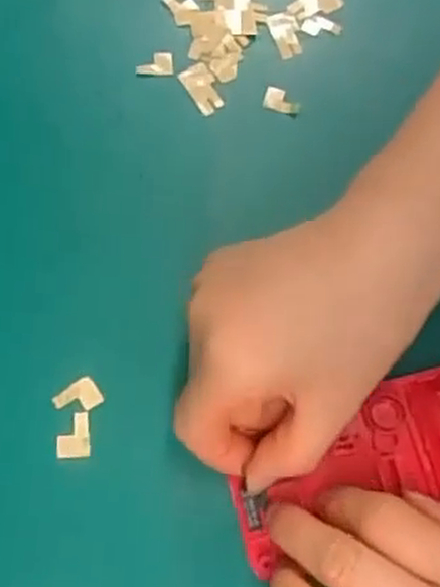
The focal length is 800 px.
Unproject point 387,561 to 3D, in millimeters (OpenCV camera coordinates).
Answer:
(55, 89, 273)

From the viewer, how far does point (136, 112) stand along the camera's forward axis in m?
0.384

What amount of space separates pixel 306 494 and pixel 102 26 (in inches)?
9.63

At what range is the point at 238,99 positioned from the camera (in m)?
0.387

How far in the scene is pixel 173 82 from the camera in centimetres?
39.0

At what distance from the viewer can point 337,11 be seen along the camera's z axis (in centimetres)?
41.0

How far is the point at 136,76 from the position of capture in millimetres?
389

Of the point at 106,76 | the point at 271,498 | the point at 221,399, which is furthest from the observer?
the point at 106,76

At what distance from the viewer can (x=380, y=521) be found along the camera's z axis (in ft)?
0.921

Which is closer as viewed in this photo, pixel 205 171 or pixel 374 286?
pixel 374 286

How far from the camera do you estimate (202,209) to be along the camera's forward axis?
39.6 centimetres

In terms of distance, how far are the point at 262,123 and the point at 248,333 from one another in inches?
5.81

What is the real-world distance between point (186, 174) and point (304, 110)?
0.065 meters

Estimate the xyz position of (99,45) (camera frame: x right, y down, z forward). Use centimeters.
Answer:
(-6.0, -12.3, 39.1)

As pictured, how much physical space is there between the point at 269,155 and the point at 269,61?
4.8cm

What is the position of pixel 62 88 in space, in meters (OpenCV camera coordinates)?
(-0.076, -0.100, 0.382)

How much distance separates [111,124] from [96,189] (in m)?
0.033

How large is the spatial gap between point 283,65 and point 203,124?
2.02 inches

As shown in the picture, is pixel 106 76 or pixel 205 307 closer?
pixel 205 307

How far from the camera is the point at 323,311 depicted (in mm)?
283

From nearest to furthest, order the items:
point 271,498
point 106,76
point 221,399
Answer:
1. point 221,399
2. point 271,498
3. point 106,76

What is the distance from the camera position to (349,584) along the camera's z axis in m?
0.271

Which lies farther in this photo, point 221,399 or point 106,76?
point 106,76
